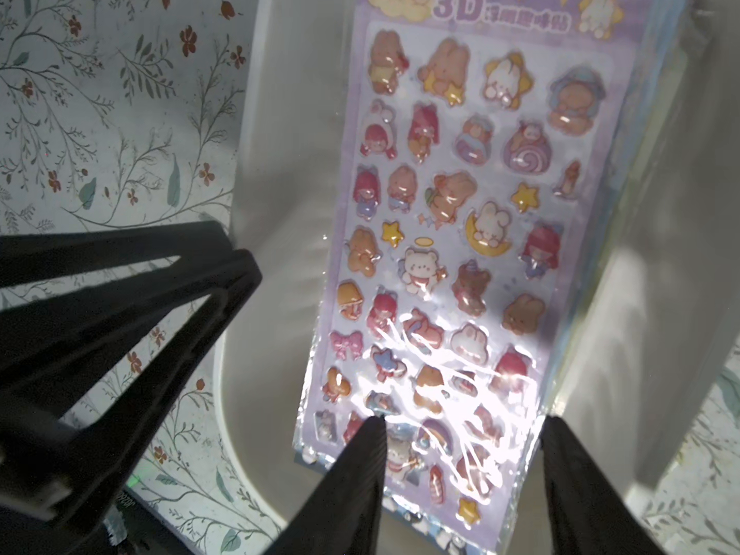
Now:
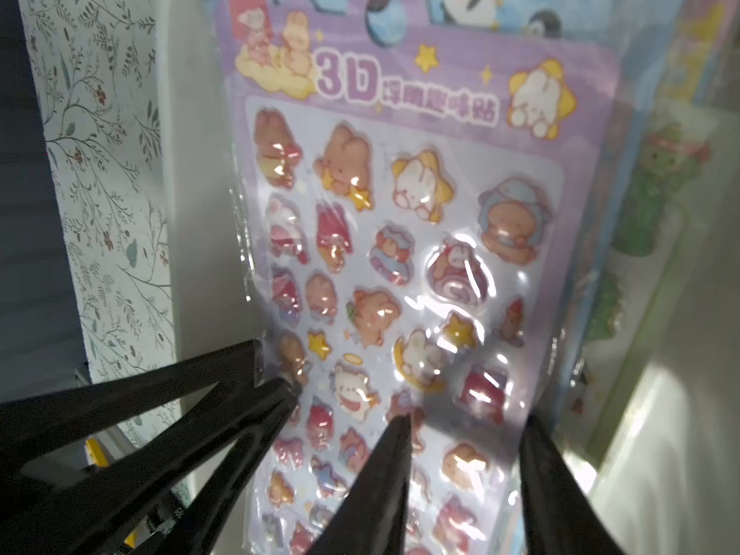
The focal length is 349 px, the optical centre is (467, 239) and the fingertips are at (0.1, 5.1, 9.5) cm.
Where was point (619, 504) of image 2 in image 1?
[594, 364]
